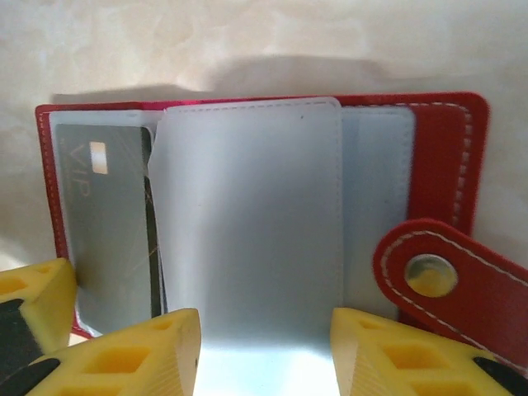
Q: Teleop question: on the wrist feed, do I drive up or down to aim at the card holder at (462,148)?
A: Up.
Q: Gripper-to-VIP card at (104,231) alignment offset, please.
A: Left: 6 centimetres, up: 1 centimetre.
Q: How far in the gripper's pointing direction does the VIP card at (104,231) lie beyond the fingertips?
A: 4 centimetres.
